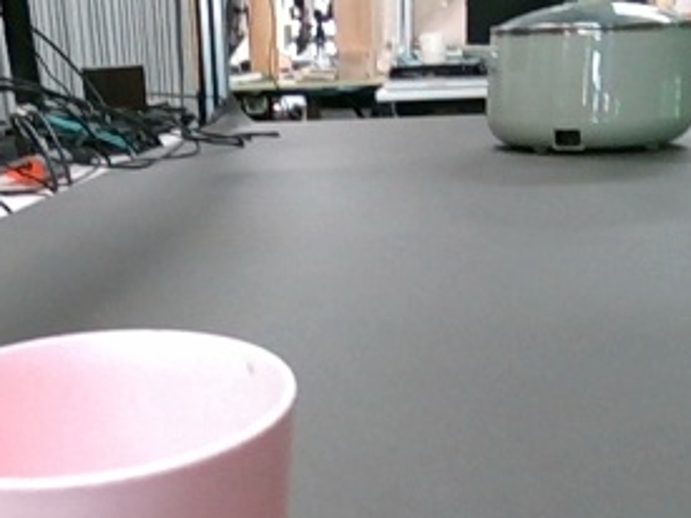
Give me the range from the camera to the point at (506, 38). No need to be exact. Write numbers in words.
one hundred twenty-one centimetres
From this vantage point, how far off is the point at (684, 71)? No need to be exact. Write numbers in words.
one hundred sixteen centimetres
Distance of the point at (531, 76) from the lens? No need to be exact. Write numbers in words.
one hundred eighteen centimetres
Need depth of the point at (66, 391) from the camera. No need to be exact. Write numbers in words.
twenty centimetres
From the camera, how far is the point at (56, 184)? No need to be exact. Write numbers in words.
one hundred twelve centimetres
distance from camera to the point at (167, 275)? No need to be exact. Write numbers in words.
sixty-three centimetres
